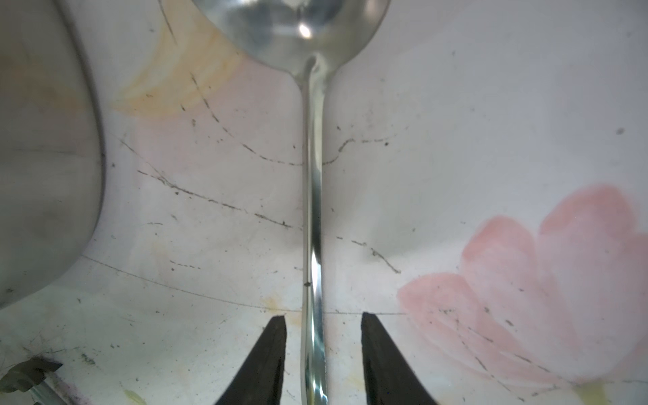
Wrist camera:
- How far left or right should I steer the arm to line up with the spoon in centimeters?
- 0.7 cm left
- How far left or right should I steer the arm to line up with the thin handle at (316, 78) in centimeters?
- 0.3 cm left
- Looking at the wrist camera feed, what's the up/down separation between the spoon and the gripper's pointing line?
A) 10.1 cm up
B) 10.1 cm down
- A) 10.1 cm up
- How far forward of the tool tip is the thin handle at (316, 78), along the tool axis?
A) 8.4 cm
B) 2.3 cm
C) 16.2 cm
D) 4.4 cm
- D) 4.4 cm
